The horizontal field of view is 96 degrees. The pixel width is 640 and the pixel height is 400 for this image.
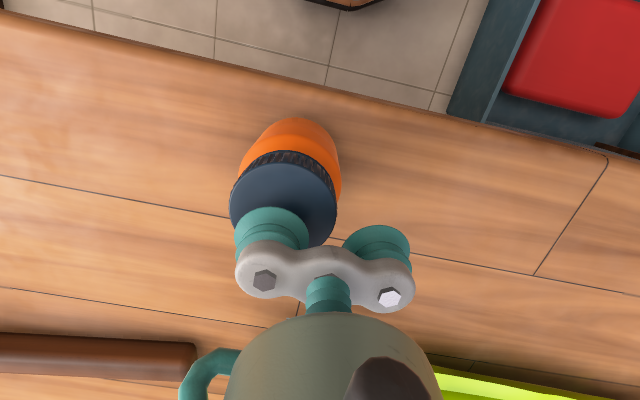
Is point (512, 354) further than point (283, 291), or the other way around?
point (512, 354)

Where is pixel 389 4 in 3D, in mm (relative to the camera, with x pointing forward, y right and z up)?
(805, 194, 545)

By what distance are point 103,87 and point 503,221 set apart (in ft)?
1.045

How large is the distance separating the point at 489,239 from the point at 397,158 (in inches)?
4.47

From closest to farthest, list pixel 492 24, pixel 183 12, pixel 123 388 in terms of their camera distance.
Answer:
pixel 123 388, pixel 492 24, pixel 183 12

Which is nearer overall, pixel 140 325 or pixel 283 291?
pixel 283 291

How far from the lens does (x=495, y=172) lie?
22.3 cm

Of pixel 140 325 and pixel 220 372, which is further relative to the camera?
pixel 140 325

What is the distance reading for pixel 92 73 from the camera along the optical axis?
0.193m

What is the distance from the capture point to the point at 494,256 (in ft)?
0.841

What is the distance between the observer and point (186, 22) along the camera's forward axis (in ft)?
2.703

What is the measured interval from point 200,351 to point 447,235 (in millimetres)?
279

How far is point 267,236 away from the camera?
0.110 metres

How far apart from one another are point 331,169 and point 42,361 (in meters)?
0.338

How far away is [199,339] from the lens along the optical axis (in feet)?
0.991

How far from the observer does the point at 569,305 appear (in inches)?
11.06

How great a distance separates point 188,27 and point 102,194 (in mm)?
800

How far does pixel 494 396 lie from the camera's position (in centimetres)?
27.7

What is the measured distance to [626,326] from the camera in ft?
0.961

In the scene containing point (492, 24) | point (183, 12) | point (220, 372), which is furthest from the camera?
point (183, 12)

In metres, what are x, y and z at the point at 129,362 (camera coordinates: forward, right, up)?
(0.276, -0.182, -0.155)

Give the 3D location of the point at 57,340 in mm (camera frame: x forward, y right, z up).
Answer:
(288, -262, -140)

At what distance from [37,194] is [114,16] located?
2.815 feet
